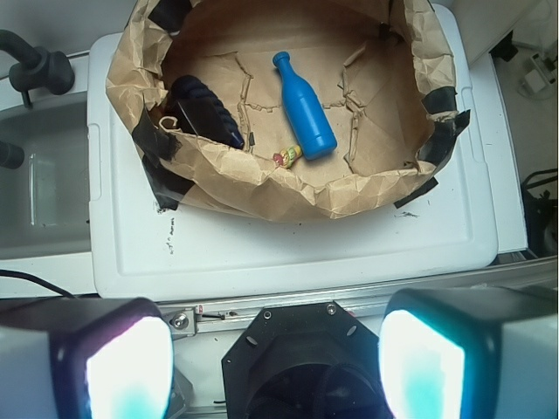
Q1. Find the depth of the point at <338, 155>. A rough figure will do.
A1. approximately 34 centimetres

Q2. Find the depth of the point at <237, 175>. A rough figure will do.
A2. approximately 23 centimetres

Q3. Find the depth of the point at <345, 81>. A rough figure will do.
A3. approximately 34 centimetres

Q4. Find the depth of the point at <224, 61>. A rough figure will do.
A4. approximately 35 centimetres

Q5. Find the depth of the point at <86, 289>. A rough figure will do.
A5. approximately 37 centimetres

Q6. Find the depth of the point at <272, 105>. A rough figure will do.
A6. approximately 34 centimetres

